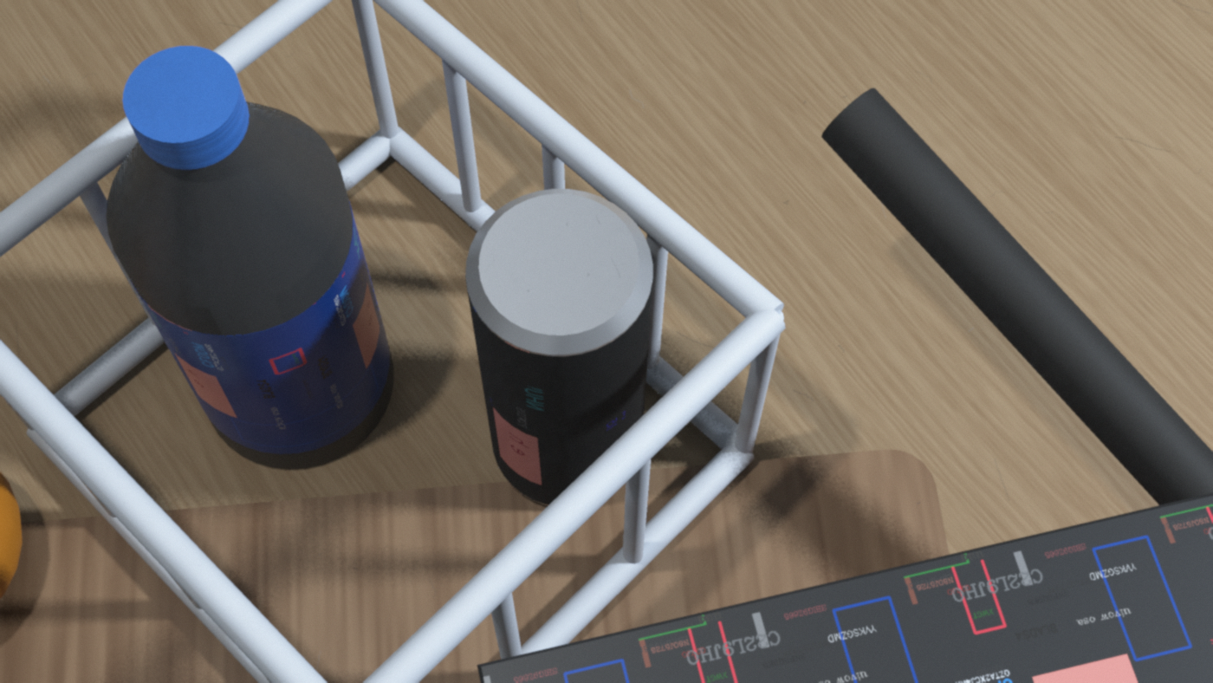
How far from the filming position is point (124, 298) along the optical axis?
602mm

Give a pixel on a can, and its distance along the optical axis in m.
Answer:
(559, 333), 0.447 m

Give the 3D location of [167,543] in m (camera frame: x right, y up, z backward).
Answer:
(-0.118, -0.055, -0.439)

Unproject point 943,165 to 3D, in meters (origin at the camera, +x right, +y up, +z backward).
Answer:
(0.102, 0.053, -0.491)

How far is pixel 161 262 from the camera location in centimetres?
45.2

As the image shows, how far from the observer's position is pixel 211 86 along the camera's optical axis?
1.385ft

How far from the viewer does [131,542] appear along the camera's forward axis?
0.550 m

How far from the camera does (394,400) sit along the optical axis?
0.585m

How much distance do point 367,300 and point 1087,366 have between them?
223 millimetres

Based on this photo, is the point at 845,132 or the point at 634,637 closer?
the point at 634,637

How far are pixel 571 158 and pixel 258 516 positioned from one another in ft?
0.575

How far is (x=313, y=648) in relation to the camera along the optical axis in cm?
54.5

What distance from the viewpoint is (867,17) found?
657 millimetres

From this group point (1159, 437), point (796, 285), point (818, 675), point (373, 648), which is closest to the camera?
point (818, 675)

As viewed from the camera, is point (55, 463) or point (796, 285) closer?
point (55, 463)

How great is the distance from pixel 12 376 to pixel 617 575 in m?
0.203

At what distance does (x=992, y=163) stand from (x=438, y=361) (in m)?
0.227

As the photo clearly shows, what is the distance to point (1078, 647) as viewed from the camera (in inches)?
12.85
